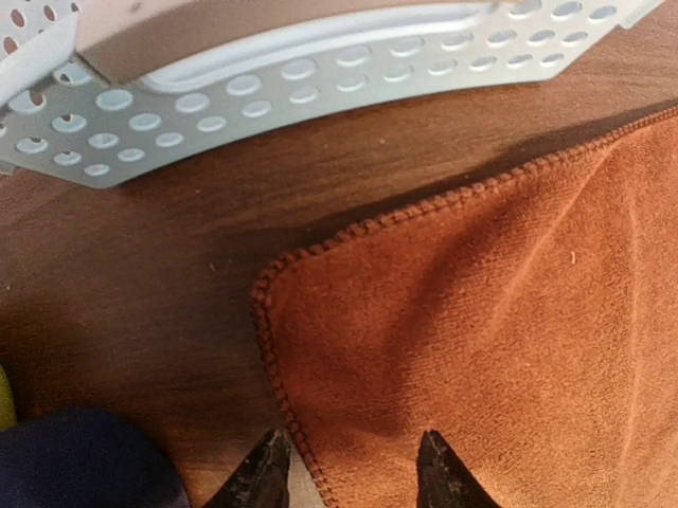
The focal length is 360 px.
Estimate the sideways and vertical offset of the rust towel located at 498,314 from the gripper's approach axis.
5.2 centimeters right, 2.2 centimeters up

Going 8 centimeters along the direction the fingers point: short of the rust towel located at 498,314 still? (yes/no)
no

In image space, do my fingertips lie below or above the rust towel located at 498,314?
below

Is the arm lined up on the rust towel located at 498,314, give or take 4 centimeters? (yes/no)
no

